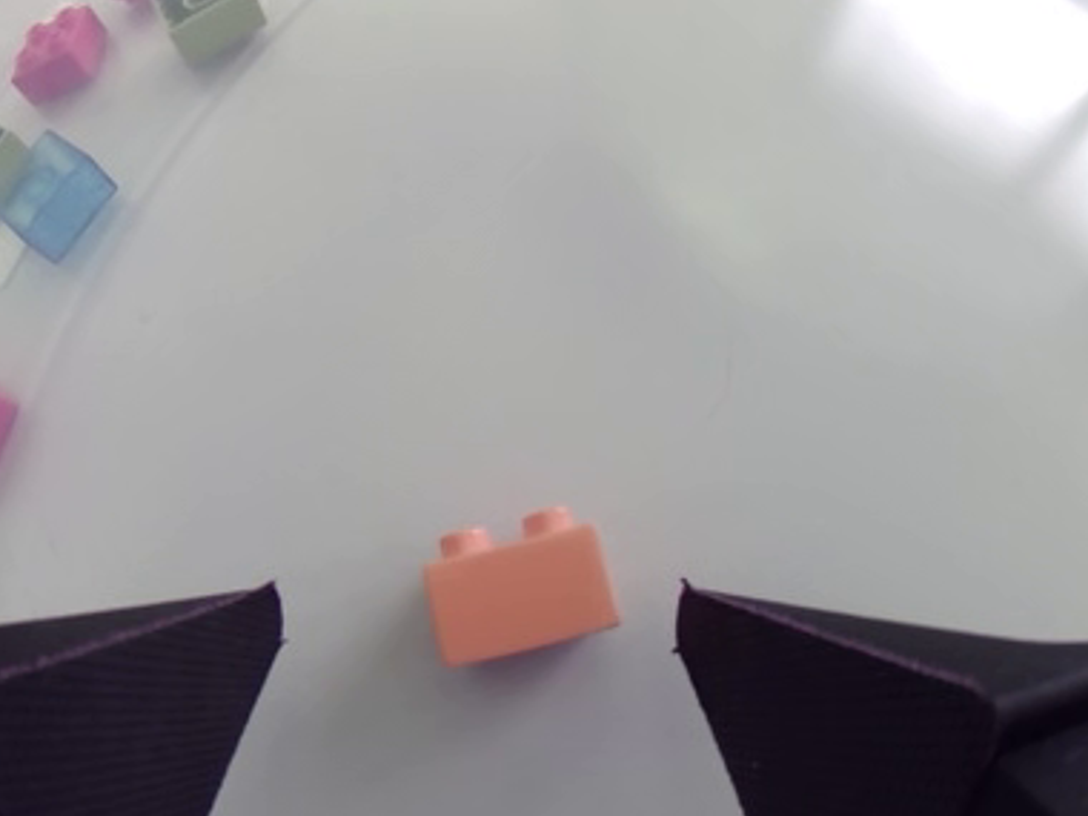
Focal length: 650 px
- the orange brick at [525, 591] broader than 0.046 m
Answer yes or no.
- no
- What is the real-world size of the orange brick at [525, 591] at its longest? Tell me briefly.
- Best guess, 0.031 m.
- Depth to the orange brick at [525, 591], please. Tell me briefly.
- 0.110 m.
